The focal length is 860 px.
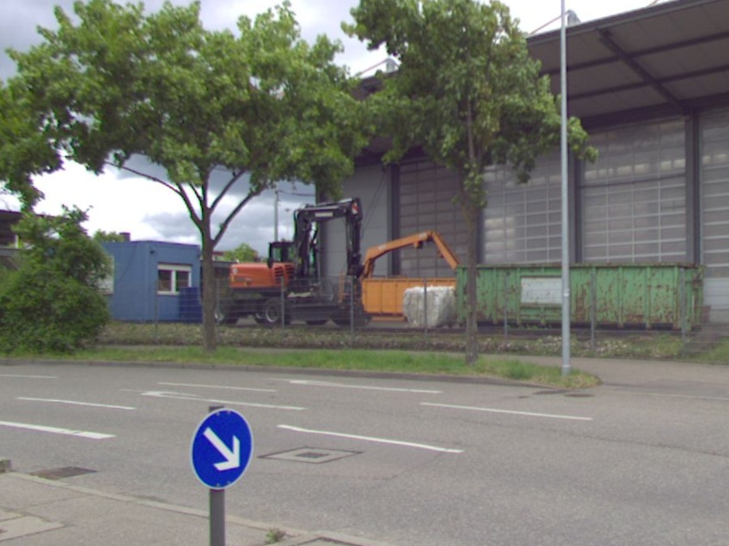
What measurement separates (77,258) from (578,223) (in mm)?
18703

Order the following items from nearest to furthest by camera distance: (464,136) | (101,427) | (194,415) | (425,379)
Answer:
(101,427) < (194,415) < (425,379) < (464,136)

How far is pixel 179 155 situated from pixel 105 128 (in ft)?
9.74

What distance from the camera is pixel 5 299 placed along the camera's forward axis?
83.1 ft

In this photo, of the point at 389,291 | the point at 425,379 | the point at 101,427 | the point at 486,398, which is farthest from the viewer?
the point at 389,291

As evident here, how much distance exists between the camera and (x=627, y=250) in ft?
106

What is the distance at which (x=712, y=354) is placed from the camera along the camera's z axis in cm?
1914

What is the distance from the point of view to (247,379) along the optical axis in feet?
63.7

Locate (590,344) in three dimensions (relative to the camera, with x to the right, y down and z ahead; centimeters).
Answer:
(584, 181, 2167)

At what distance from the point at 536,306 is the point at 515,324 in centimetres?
84

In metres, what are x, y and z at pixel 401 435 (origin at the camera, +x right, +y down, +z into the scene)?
(0.45, 1.90, 10.26)

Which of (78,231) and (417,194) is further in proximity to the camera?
(417,194)

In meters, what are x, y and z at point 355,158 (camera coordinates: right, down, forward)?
(-0.20, -3.06, 24.01)

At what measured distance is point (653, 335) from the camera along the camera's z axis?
68.7ft

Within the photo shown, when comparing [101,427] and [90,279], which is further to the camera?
[90,279]

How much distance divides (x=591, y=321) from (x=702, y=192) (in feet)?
36.5

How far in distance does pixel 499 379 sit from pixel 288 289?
1447 centimetres

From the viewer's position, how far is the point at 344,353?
21276 millimetres

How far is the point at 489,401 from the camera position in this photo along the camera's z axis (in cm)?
1410

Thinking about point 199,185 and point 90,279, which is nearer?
point 199,185

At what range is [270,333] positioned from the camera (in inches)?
1120

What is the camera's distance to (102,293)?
2737cm

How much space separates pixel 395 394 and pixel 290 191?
827cm
